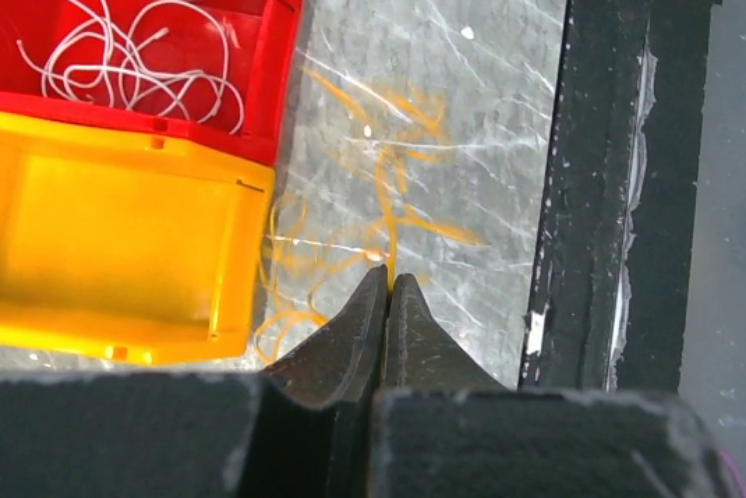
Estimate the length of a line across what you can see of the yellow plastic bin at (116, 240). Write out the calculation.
True size: about 11.9 cm
Edge pixels: (92, 356), (124, 133)
Size in pixels = sqrt((124 - 92)^2 + (356 - 133)^2) = 225 px
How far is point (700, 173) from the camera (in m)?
0.415
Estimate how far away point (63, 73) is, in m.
0.362
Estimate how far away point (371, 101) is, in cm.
39.2
